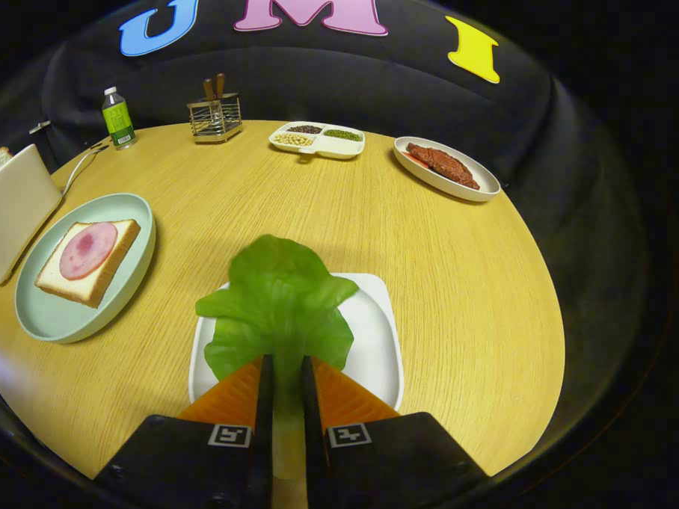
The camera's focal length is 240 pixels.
**What distance separates the point at (481,356) from the camera? Round it. Use a full sentence.**
Along the camera's viewing axis, the point at (481,356) is 7 in out.

**What distance separates the white square tray at (378,339) from the camera? Round it. Use a full sentence.**
Along the camera's viewing axis, the white square tray at (378,339) is 7 in out.

**What distance separates the point at (220,364) from the camera? Round it. Use a full sentence.**
Along the camera's viewing axis, the point at (220,364) is 5 in out.

**What distance separates the green-labelled bottle at (118,119) from the camera? Round it. Use a full sentence.**
Along the camera's viewing axis, the green-labelled bottle at (118,119) is 12 in out.

**What distance separates the point at (440,387) from the camera? Round it. Use a full sentence.**
Along the camera's viewing axis, the point at (440,387) is 6 in out.

**What distance separates the point at (275,310) from the camera? Round it. Use a full sentence.**
Along the camera's viewing axis, the point at (275,310) is 6 in out.

**Quick sanity check: the point at (170,415) more than 3 in out from the camera?**
yes

